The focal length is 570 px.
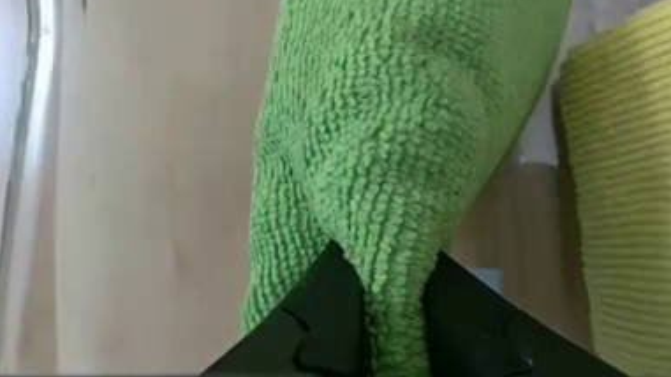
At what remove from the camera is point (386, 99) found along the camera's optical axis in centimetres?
9.3

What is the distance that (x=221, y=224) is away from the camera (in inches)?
6.57

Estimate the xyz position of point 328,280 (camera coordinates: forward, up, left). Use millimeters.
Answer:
(84, -13, 1)

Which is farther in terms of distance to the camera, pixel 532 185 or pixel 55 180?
pixel 55 180

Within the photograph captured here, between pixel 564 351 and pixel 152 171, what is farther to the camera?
pixel 152 171

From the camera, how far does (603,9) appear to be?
14.1 cm

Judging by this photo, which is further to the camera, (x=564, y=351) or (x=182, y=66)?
(x=182, y=66)

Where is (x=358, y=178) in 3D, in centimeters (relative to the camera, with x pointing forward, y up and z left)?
(9.0, 0.2, -0.4)

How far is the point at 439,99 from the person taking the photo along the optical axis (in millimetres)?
93

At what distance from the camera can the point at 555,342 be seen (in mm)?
67

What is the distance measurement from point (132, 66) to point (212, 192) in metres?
0.049

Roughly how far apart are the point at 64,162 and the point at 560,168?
0.150m

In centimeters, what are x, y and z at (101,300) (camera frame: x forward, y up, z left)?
(17.8, -3.4, 7.2)

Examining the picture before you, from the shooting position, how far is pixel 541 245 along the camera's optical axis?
0.473 feet

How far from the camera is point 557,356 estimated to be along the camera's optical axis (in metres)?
0.064

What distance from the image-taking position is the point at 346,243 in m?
0.089

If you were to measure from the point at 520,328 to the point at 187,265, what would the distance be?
120 mm

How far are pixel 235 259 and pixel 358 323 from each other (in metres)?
0.099

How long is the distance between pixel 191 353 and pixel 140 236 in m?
0.038

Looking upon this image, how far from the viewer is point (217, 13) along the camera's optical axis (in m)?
0.170

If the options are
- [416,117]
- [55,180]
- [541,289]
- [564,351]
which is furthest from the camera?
[55,180]

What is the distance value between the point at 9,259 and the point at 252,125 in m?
0.096

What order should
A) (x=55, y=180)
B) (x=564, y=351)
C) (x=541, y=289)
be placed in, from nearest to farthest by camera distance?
(x=564, y=351) < (x=541, y=289) < (x=55, y=180)
